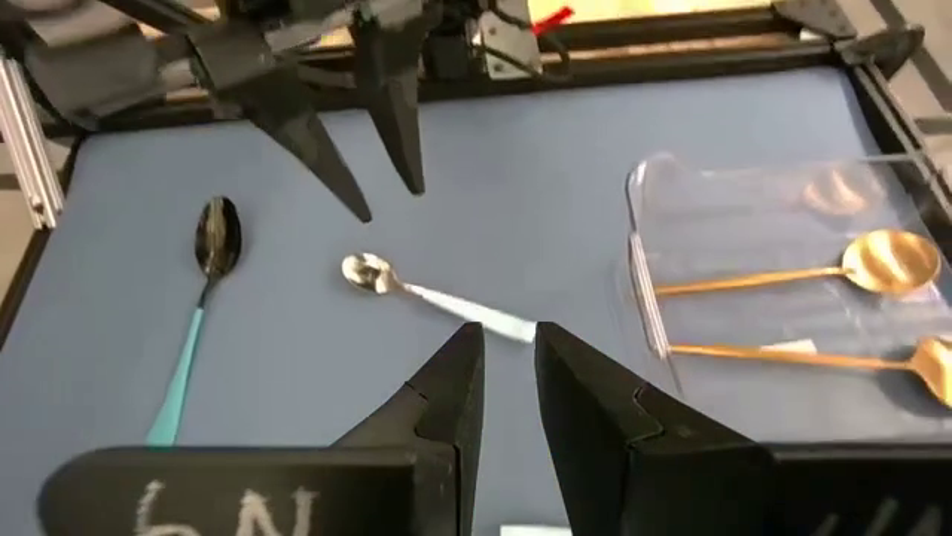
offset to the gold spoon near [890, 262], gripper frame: right by 28.5 centimeters / down by 6.3 centimeters / forward by 22.3 centimeters
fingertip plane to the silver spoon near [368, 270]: 25.3 centimeters
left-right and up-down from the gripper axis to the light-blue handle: left by 22.4 centimeters / down by 17.0 centimeters
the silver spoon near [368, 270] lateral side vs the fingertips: left
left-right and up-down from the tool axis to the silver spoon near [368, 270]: left by 9.2 centimeters / down by 8.1 centimeters
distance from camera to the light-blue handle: 33.1 centimeters
